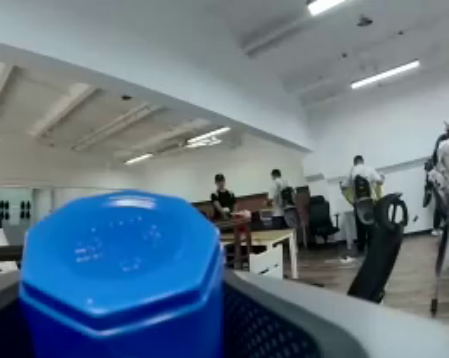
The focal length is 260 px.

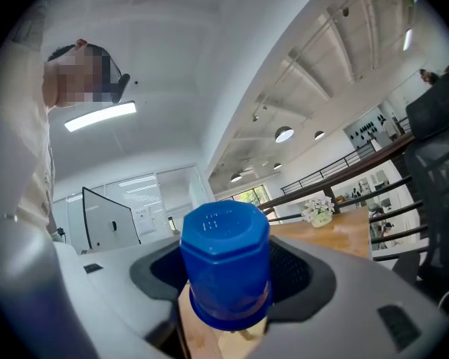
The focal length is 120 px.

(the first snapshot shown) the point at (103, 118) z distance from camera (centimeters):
549
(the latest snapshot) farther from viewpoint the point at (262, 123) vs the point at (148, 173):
point at (262, 123)
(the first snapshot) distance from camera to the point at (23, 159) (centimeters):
563
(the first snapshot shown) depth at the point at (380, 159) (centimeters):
529
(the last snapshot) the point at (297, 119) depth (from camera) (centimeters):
430
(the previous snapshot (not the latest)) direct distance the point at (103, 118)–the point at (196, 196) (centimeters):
312
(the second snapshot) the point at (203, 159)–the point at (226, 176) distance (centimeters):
332
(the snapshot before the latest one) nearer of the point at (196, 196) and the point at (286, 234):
point at (286, 234)
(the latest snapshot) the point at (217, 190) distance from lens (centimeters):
564
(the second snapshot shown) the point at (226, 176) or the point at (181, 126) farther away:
point at (226, 176)
